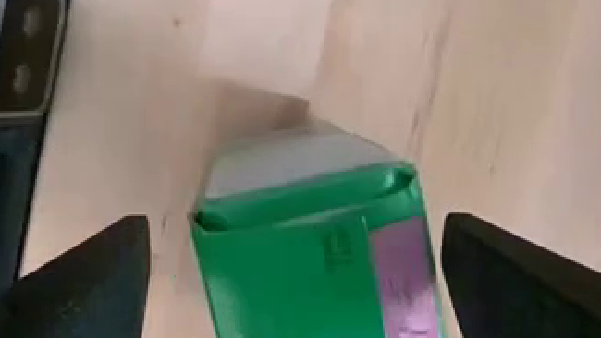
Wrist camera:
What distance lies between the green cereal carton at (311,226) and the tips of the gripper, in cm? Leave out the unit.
0.6
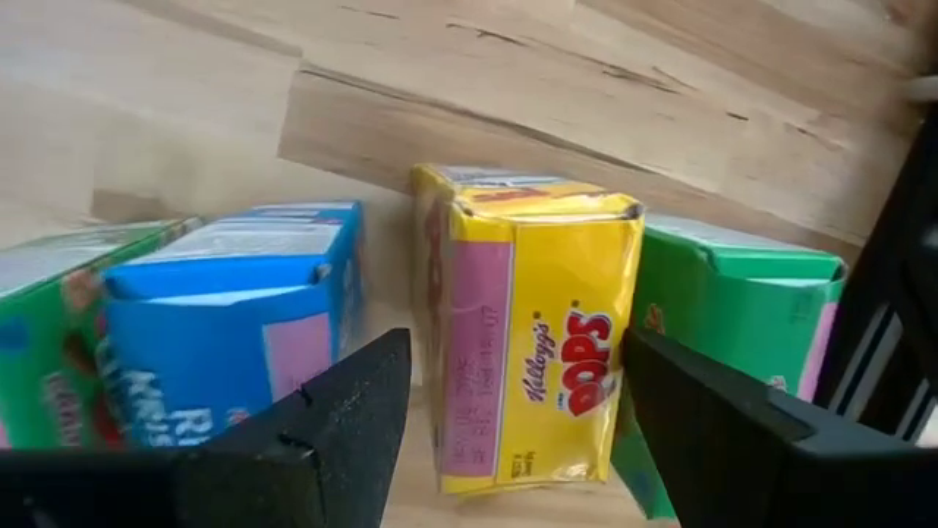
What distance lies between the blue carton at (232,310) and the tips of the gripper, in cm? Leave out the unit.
6.1
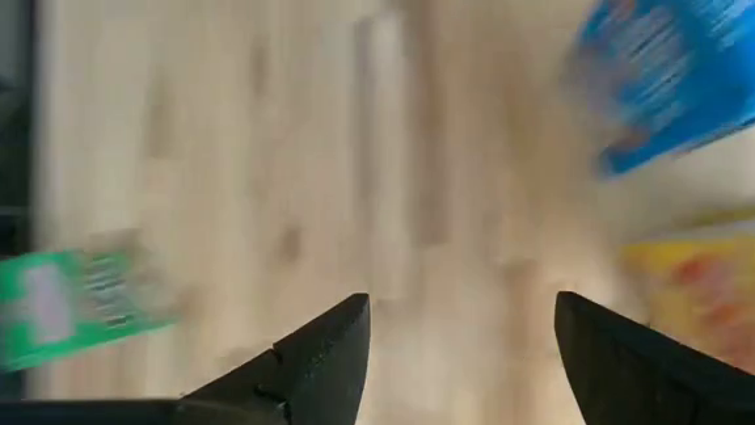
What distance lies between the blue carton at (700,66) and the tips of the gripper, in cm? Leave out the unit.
13.0
